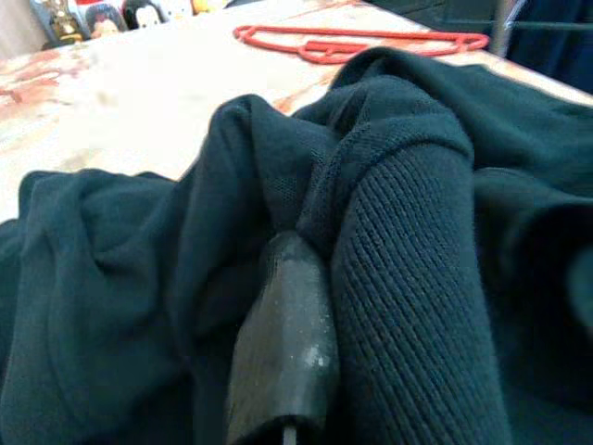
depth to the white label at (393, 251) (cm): Not in view
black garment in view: True
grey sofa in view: False
